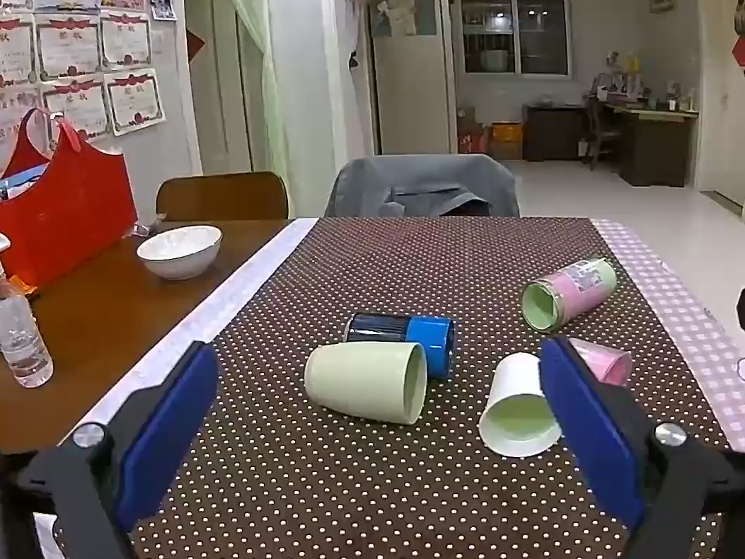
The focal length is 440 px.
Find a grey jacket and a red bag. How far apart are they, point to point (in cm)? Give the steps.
Grey jacket: pixel (423, 187), depth ≈ 116.7 cm
Red bag: pixel (55, 212), depth ≈ 74.9 cm
Difference across the image ≈ 81.9 cm
Depth difference = 116.7 - 74.9 = 41.8 cm
Straight-line distance = sqrt(difference across the image^2 + depth difference^2) = sqrt(81.9^2 + 41.8^2) = 92.0 cm
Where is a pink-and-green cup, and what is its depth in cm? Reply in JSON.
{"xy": [572, 294], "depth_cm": 48.8}
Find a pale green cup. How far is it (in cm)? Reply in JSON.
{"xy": [363, 382], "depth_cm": 36.8}
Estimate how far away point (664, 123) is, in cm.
326.5
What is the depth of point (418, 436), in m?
0.369
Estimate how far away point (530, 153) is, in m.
4.598
